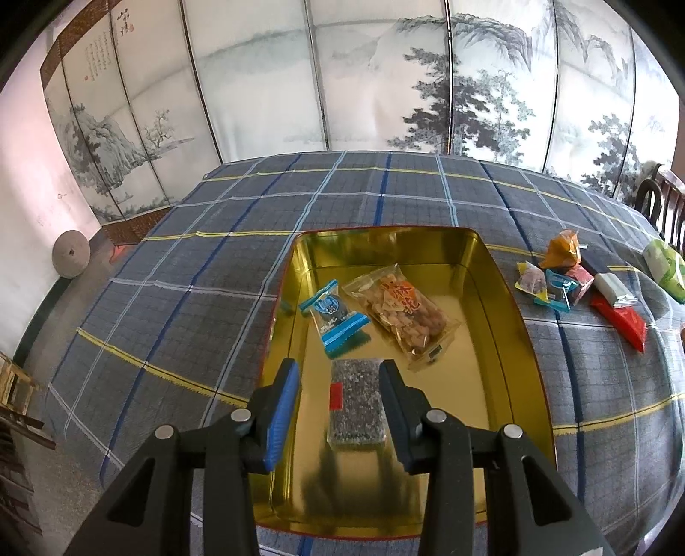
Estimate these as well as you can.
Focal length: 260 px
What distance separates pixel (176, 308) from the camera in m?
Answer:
0.265 m
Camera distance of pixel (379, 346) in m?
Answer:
0.210 m
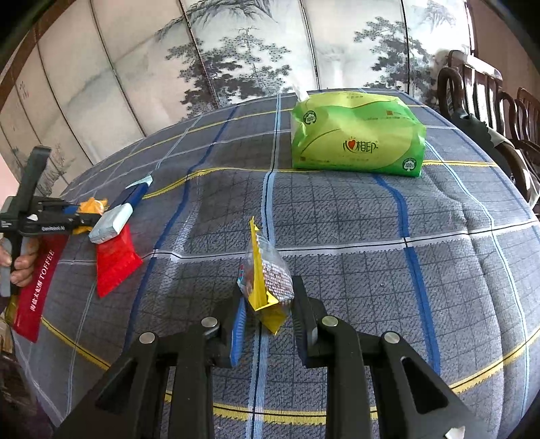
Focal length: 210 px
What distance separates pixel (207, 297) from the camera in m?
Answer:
0.135 m
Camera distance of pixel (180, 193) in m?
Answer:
0.226 m
